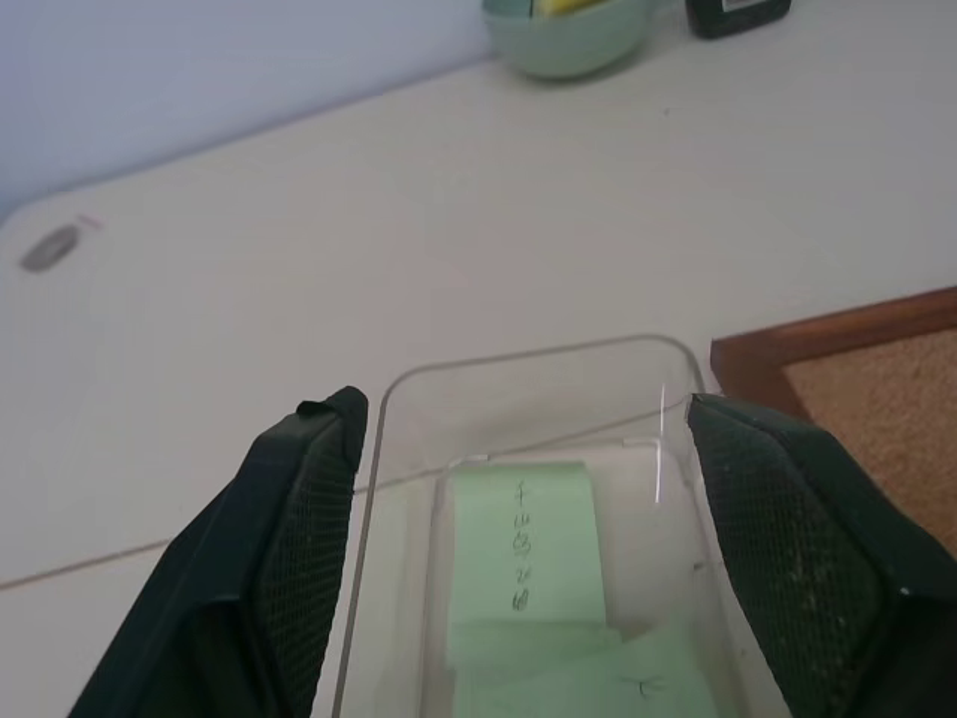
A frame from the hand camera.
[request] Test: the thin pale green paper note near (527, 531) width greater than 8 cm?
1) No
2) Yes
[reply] 1) No
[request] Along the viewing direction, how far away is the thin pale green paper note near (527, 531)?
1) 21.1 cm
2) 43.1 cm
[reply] 1) 21.1 cm
